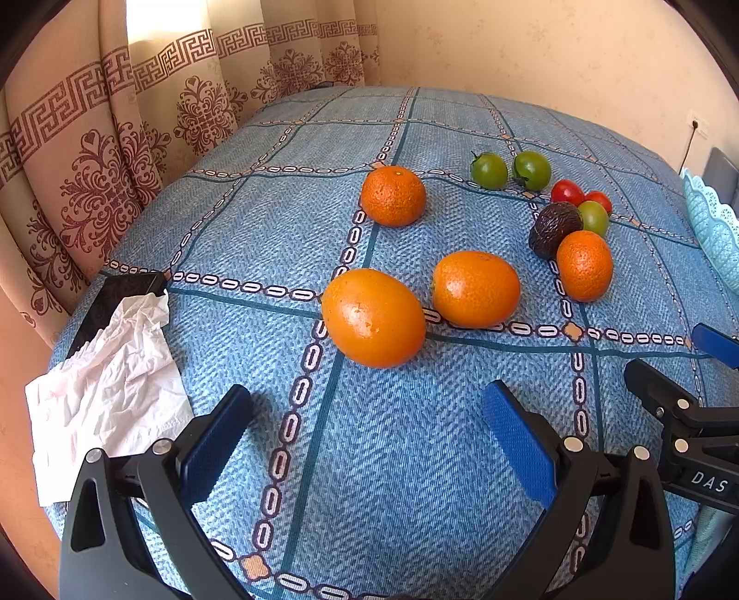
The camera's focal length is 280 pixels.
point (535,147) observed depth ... 246 mm
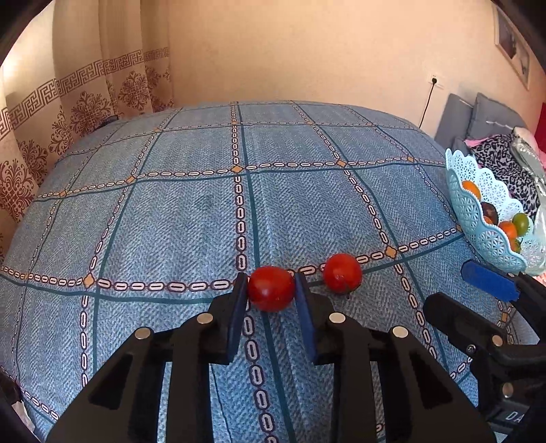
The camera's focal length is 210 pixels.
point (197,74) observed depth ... 773 mm
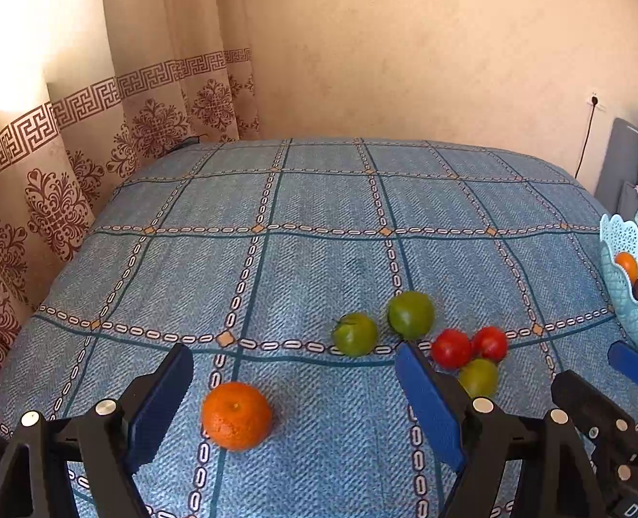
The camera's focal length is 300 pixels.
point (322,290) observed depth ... 233 mm
